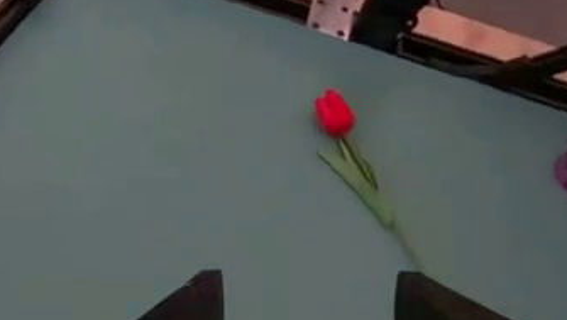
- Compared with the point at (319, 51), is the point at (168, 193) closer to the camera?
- yes
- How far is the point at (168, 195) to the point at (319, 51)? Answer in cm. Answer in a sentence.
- I'd say 26.6 centimetres.
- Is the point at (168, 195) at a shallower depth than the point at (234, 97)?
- yes
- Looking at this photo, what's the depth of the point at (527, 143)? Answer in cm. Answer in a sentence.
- The depth is 61.7 centimetres.
